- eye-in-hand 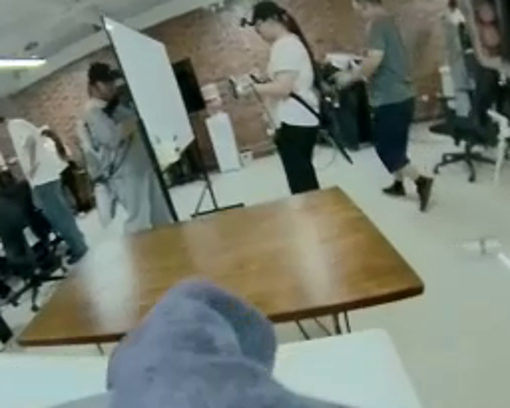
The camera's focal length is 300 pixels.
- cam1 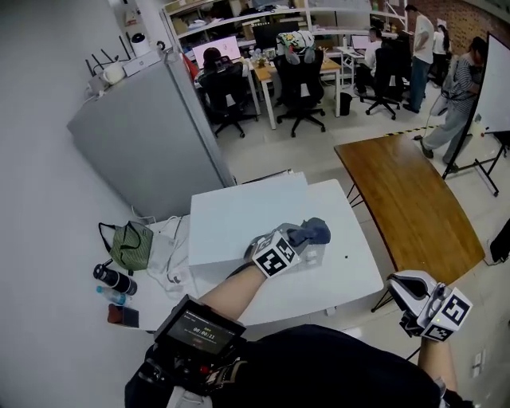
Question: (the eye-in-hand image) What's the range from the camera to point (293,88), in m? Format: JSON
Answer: {"answer_m": 1.58}

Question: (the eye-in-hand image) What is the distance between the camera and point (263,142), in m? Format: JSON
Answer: {"answer_m": 4.43}

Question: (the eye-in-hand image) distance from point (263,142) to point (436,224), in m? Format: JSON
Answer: {"answer_m": 2.90}

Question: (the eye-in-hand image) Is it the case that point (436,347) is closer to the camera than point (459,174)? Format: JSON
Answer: {"answer": true}

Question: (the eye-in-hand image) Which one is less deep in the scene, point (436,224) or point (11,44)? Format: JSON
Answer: {"answer": "point (436,224)"}

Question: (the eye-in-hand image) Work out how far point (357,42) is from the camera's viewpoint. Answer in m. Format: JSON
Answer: {"answer_m": 4.01}

